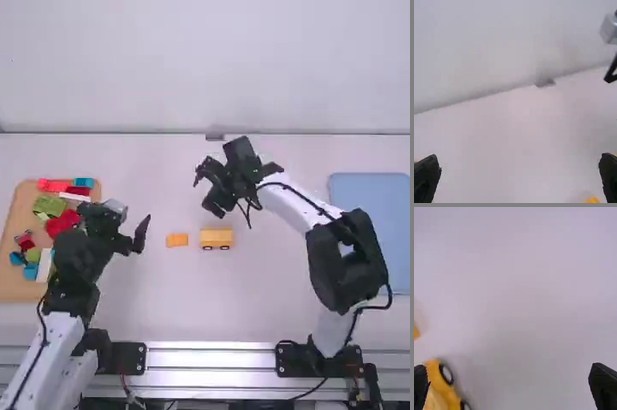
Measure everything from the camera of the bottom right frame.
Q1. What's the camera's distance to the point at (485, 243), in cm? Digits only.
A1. 23.6

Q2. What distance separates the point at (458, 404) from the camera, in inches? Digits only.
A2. 7.0

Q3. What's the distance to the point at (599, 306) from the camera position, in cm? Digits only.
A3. 24.0

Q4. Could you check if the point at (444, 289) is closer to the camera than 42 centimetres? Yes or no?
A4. yes

